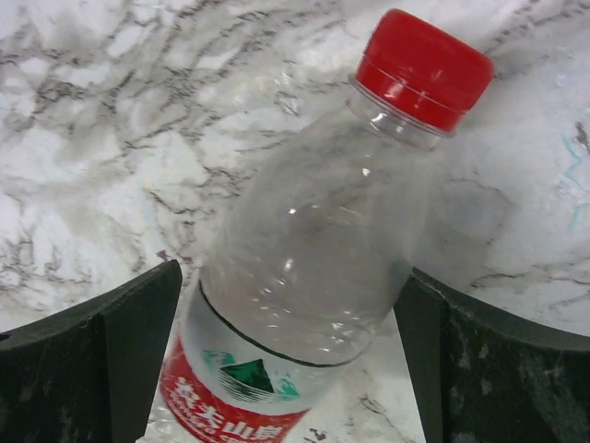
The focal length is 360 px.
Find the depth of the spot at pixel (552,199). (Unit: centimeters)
I'd say 12.0 centimetres.
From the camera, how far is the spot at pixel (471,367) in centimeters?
7.9 centimetres.
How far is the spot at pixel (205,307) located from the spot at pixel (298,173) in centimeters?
Around 6.2 centimetres.
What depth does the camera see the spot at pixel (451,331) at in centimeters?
Close to 8.9 centimetres.
